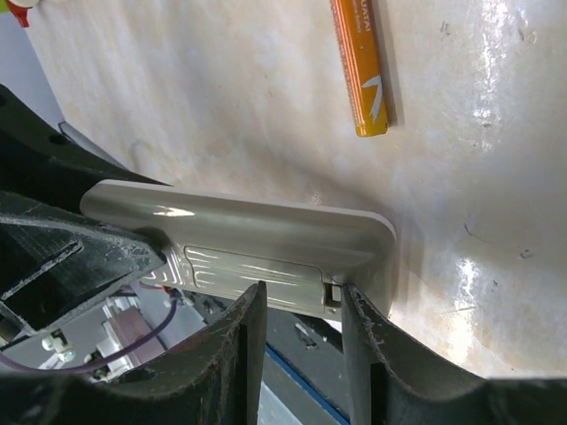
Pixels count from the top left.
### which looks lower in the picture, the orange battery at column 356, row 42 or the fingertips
The fingertips

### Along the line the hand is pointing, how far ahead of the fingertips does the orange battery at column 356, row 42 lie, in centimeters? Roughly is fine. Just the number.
3

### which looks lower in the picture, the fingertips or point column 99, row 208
The fingertips

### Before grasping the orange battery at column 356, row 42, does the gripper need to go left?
No

